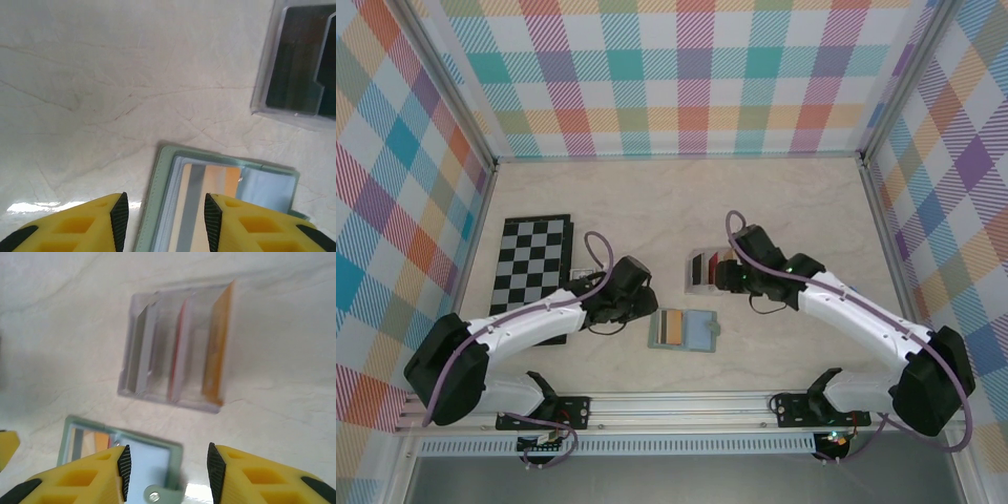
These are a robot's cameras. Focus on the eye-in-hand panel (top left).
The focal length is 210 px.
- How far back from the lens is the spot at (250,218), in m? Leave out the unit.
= 0.068
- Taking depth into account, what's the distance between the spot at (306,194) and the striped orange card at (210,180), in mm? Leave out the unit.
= 139
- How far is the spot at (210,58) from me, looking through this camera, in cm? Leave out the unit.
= 16.2
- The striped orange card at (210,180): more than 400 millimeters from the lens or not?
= No
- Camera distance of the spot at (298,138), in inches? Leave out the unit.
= 8.3
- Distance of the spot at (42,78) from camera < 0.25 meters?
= Yes
